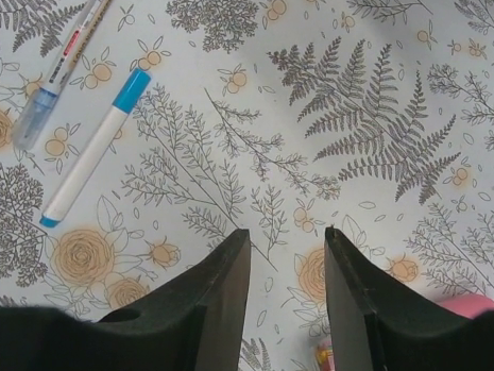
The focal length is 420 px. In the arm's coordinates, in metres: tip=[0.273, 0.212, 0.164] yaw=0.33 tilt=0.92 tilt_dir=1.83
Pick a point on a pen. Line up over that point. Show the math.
Pen: pixel (29, 125)
Spot straight below the gripper: (270, 219)
Gap right in the image ≈ -0.161 m
Gap up in the image ≈ 0.061 m
Image right, in the arm's axes = (cos(yaw), sin(yaw)) = (cos(0.33), sin(0.33)) = (0.946, 0.324)
Image up, in the arm's axes = (-sin(yaw), cos(yaw)) = (-0.324, 0.946)
Move = gap right × image right + gap up × image up = -0.161 × (0.946, 0.324) + 0.061 × (-0.324, 0.946) = (-0.172, 0.006) m
New position = tip + move = (0.273, 0.212) + (-0.172, 0.006) = (0.101, 0.218) m
Length of the move = √((-0.172)² + 0.006²) = 0.172 m
Lined up before the move (within 0.02 m)? 0.172 ≥ 0.02, so no
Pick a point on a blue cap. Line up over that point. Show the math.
Blue cap: pixel (133, 89)
Spot straight below the gripper: (270, 219)
Gap right in the image ≈ -0.094 m
Gap up in the image ≈ 0.087 m
Image right, in the arm's axes = (cos(yaw), sin(yaw)) = (cos(0.33), sin(0.33)) = (0.946, 0.324)
Image up, in the arm's axes = (-sin(yaw), cos(yaw)) = (-0.324, 0.946)
Move = gap right × image right + gap up × image up = -0.094 × (0.946, 0.324) + 0.087 × (-0.324, 0.946) = (-0.117, 0.052) m
New position = tip + move = (0.273, 0.212) + (-0.117, 0.052) = (0.156, 0.264) m
Length of the move = √((-0.117)² + 0.052²) = 0.128 m
Lined up before the move (within 0.02 m)? 0.128 ≥ 0.02, so no
